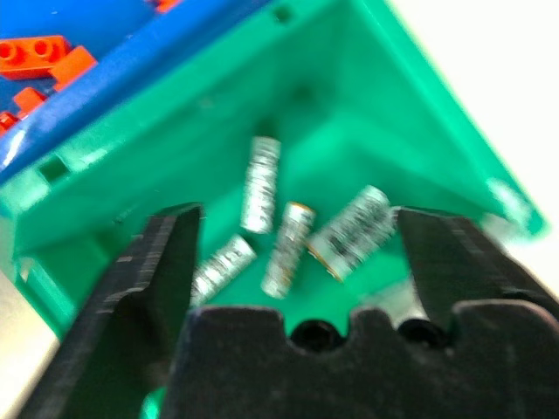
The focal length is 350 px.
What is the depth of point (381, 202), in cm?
17.2
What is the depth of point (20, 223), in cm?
10.1
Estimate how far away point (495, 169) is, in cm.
10.9
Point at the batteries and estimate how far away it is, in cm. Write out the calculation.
Pixel: (288, 248)
Endpoints: (273, 297), (302, 205)
Apparent span = √((302 - 273)² + (297 - 205)²) = 96 px
Physical span ≈ 4.8 cm
Distance from the camera = focal length × physical span / apparent span = 350 × 4.8 / 96 = 17.5 cm
